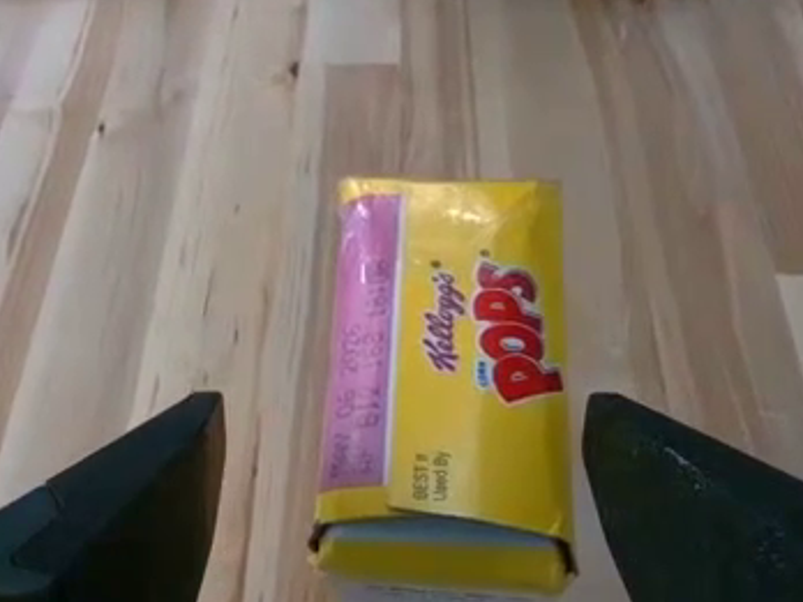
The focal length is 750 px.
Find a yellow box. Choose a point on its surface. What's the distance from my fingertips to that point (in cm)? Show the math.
Where the fingertips would meet: at (415, 430), depth ≈ 11.0 cm
Yellow box: at (441, 536), depth ≈ 10.7 cm
Forward = object depth - fingertip depth = 10.7 - 11.0 = -0.3 cm
Right of the fingertips ≈ 0.4 cm
Down from the fingertips ≈ 1.5 cm
Total distance = √(forward² + right² + down²) = √((-0.3)² + 0.4² + 1.5²) = 1.6 cm
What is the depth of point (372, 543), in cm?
10.8
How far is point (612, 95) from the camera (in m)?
0.313
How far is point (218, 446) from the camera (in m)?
0.102
